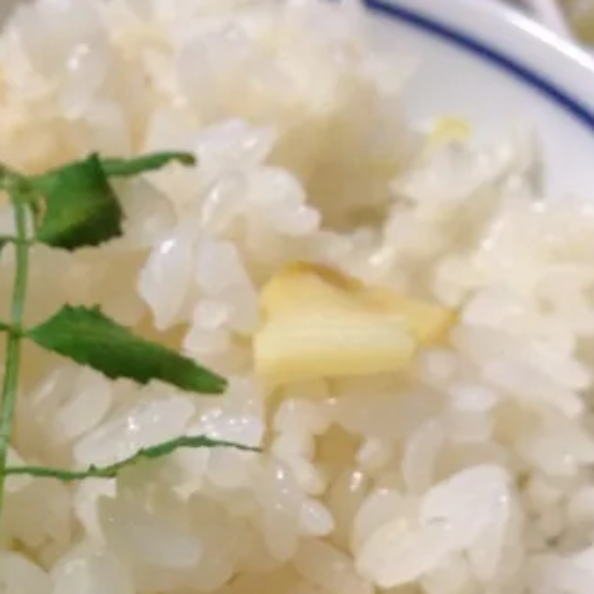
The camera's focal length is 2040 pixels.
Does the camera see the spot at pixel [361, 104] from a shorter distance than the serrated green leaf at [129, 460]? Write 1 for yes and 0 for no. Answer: 0
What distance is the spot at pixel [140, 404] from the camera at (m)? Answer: Around 0.194 metres.
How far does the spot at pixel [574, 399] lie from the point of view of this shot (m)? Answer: Roughly 0.202 metres from the viewpoint.
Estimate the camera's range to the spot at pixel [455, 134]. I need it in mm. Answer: The camera is 238 millimetres from the spot at pixel [455, 134].
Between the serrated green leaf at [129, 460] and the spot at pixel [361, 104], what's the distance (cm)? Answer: About 6.1 centimetres apart.
